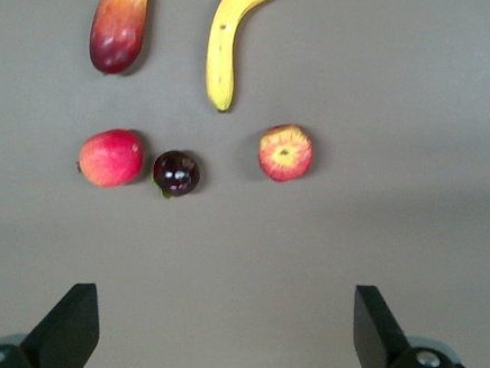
(1) Horizontally in the camera view, the space between the apple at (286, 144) and the smooth red fruit at (118, 23) lies on which side of the apple, left or right?
Solution: Left
(2) From the camera's view, which side of the smooth red fruit at (118, 23) faces away from the apple, left or right, so a sideways reach there won't hit the apple?
Solution: Left
(3) Reading the picture downward from its upper edge, which comes last, the apple or the smooth red fruit at (118, 23)?
Solution: The apple
